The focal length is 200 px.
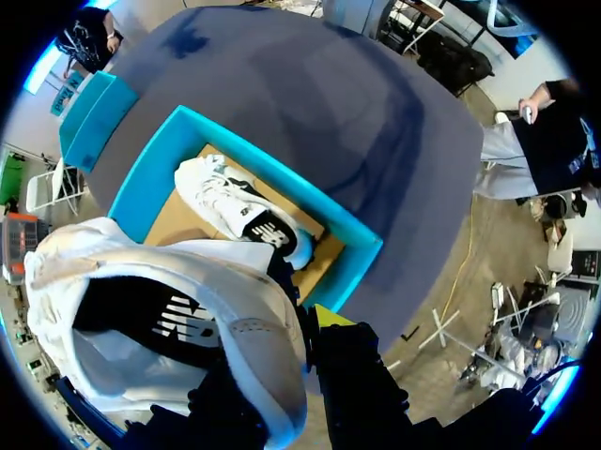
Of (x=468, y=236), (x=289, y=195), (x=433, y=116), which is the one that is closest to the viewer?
(x=289, y=195)

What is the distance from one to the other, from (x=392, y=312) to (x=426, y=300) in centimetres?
109.9

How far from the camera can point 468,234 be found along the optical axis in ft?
3.848

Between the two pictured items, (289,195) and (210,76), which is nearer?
(289,195)

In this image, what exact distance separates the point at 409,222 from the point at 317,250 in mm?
209

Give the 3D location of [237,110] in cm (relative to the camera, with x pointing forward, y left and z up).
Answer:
(38.0, 14.2, 27.4)

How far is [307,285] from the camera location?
0.357 meters

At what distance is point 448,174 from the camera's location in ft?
1.268

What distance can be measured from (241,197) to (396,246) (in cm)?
31.0

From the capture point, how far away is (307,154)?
37.7 cm

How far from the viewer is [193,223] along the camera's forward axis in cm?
35.7

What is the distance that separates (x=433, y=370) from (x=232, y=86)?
7.370 feet

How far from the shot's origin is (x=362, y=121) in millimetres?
386

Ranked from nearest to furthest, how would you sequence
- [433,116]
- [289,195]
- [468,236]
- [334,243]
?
[289,195], [334,243], [433,116], [468,236]

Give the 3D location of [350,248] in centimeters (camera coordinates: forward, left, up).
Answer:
(32.0, -8.6, -3.2)

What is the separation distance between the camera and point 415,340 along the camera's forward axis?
3.691ft

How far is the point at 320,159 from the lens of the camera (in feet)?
1.238

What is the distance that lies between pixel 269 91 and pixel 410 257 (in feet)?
1.626

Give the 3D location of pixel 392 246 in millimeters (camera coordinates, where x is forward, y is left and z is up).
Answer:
(372, -189, -34)

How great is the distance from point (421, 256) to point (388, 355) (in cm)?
119.2

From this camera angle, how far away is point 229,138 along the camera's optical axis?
23.9 centimetres

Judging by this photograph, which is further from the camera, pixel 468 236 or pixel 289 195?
pixel 468 236
